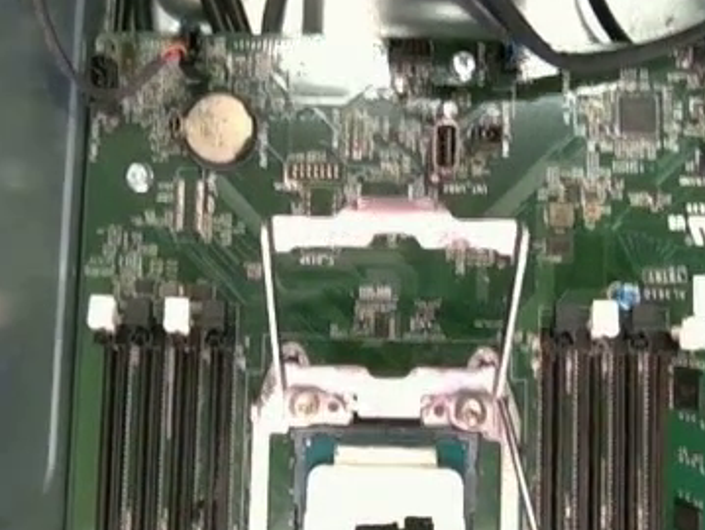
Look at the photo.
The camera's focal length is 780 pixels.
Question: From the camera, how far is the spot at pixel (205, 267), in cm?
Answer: About 22.7 centimeters.

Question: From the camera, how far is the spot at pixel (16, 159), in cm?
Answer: About 19.2 centimeters.

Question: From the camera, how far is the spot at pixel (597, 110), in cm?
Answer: About 22.8 centimeters.

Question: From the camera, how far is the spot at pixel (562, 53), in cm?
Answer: About 21.2 centimeters.

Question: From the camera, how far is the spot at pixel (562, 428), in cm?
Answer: About 22.0 centimeters.

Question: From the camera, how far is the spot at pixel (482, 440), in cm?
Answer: About 22.0 centimeters.

